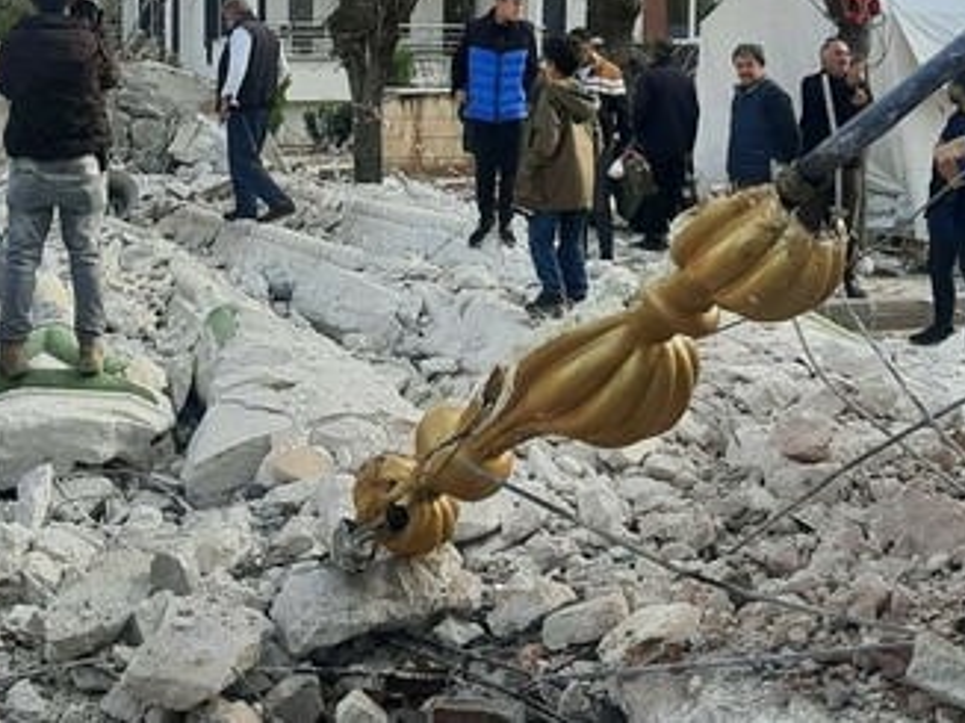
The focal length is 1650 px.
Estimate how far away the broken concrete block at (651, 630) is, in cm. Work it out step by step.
Opposite edges: (598, 646), (703, 621)
Physical size ≈ 27.5 cm
Apparent size = √((703 − 598)² + (646 − 621)²) = 108 px
Distance = focal length × physical size ÷ apparent size = 1650 × 27.5 ÷ 108 = 420.1 cm
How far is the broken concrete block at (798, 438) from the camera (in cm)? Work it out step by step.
Opposite edges: (770, 438), (833, 438)
Physical size ≈ 20.4 cm
Apparent size = 833 − 770 = 63 px
Distance = focal length × physical size ÷ apparent size = 1650 × 20.4 ÷ 63 = 534.3 cm
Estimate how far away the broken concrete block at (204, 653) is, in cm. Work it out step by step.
Opposite edges: (230, 600), (146, 709)
Physical size ≈ 35.7 cm
Apparent size = √((230 − 146)² + (709 − 600)²) = 138 px
Distance = focal length × physical size ÷ apparent size = 1650 × 35.7 ÷ 138 = 426.8 cm
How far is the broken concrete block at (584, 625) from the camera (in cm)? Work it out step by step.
Opposite edges: (540, 636), (629, 610)
Physical size ≈ 24.8 cm
Apparent size = √((629 − 540)² + (636 − 610)²) = 93 px
Distance = focal length × physical size ÷ apparent size = 1650 × 24.8 ÷ 93 = 440.0 cm
